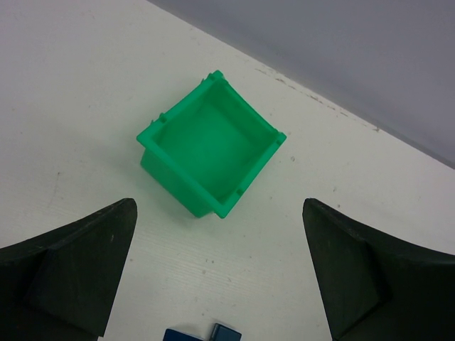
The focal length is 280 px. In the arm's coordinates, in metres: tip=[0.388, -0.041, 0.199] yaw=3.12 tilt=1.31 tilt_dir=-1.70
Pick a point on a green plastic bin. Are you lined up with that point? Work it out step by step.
Green plastic bin: pixel (210, 145)
Going straight down, the gripper lands at: (156, 265)
Offset right in the image ≈ 0.056 m
Offset up in the image ≈ 0.166 m
Image right, in the arm's axes = (cos(yaw), sin(yaw)) = (cos(3.12), sin(3.12)) = (-1.000, 0.022)
Image up, in the arm's axes = (-sin(yaw), cos(yaw)) = (-0.022, -1.000)
Move = offset right * image right + offset up * image up = 0.056 * (-1.000, 0.022) + 0.166 * (-0.022, -1.000) = (-0.060, -0.165) m
Goal = tip + move = (0.388, -0.041) + (-0.060, -0.165) = (0.328, -0.206) m
Length of the move = sqrt((-0.060)^2 + (-0.165)^2) = 0.176 m
Lined up (within 0.02 m)? 0.176 >= 0.02, so no
